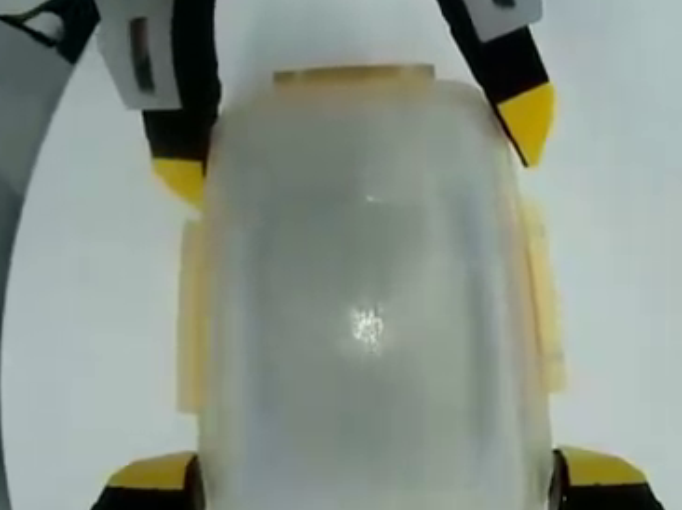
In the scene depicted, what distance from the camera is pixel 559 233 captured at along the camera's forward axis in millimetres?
187

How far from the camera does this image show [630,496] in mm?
58

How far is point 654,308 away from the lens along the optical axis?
0.17 meters

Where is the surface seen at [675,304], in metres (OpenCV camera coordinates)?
(0.196, 0.028, 0.169)

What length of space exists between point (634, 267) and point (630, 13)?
0.889 feet

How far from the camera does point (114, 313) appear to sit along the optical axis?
19.3cm

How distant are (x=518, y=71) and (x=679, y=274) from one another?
181 millimetres

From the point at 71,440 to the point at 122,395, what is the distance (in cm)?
5.3

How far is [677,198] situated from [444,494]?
237 mm

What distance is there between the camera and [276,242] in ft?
0.44

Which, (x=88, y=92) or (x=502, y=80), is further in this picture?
(x=88, y=92)

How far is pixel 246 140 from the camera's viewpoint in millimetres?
141

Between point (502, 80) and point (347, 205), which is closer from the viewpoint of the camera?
point (502, 80)

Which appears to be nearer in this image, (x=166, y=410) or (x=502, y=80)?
(x=502, y=80)

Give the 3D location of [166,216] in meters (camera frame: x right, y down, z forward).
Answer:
(-0.099, -0.022, 0.207)

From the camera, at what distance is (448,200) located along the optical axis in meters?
0.13

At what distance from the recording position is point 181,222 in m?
0.20

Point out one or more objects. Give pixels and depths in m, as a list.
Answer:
- container [366, 321]: 0.126 m
